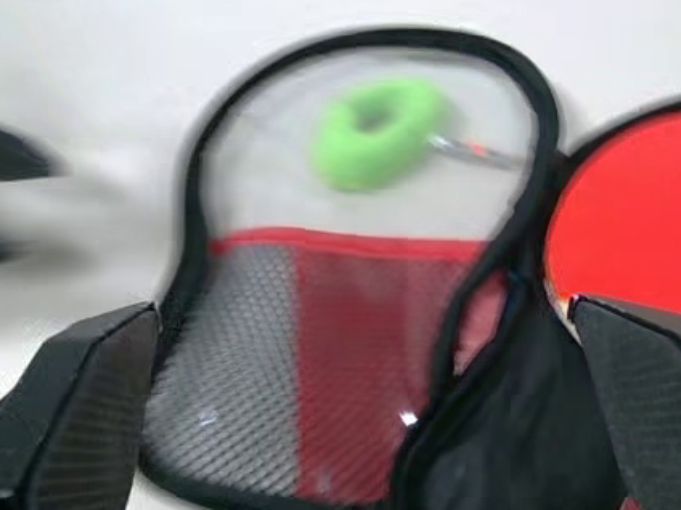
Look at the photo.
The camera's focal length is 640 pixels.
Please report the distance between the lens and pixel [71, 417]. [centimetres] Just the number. 6.7
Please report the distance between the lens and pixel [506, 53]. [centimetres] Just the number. 35.4
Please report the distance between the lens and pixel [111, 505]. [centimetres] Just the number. 7.9
